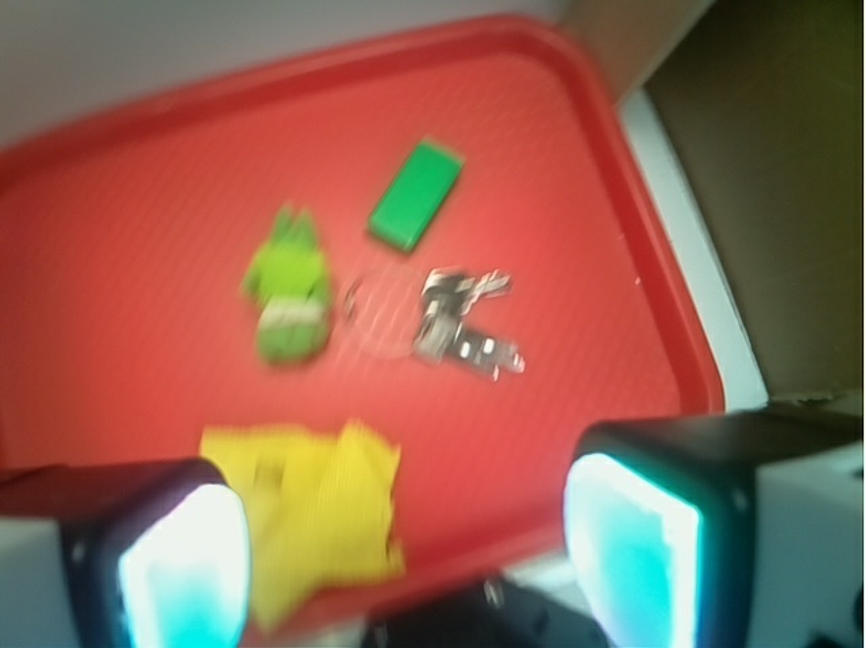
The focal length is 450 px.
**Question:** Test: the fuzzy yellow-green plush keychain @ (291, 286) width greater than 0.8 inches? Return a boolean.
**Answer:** true

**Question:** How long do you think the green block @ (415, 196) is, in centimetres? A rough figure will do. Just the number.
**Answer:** 7

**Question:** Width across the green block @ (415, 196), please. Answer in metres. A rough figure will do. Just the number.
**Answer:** 0.03

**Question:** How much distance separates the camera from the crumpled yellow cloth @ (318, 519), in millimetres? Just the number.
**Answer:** 222

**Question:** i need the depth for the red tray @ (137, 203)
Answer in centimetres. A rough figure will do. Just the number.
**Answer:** 25

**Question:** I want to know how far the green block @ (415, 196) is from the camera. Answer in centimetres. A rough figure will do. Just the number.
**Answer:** 25

